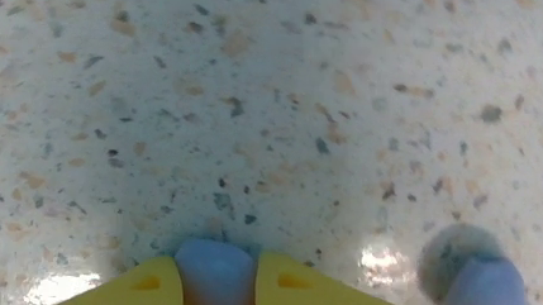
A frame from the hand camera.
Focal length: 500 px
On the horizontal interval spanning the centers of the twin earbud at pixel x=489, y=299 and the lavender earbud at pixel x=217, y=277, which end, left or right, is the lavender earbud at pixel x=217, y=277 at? left
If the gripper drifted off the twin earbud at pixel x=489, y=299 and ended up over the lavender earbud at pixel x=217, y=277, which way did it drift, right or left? left
